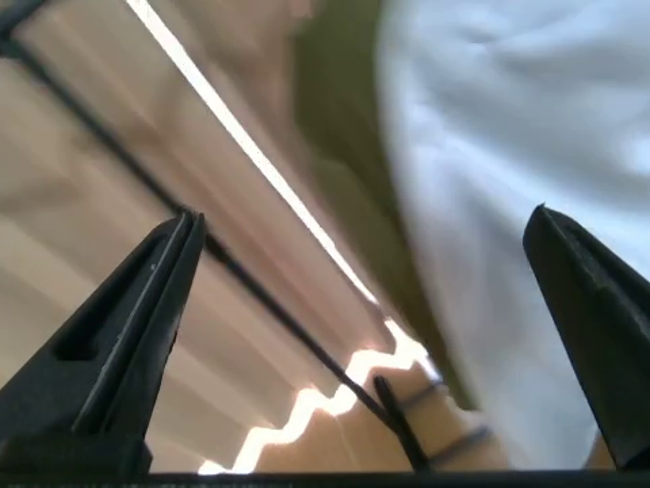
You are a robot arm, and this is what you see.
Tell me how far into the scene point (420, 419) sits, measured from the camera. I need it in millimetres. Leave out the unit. 1198
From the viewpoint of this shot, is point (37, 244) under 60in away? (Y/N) Y
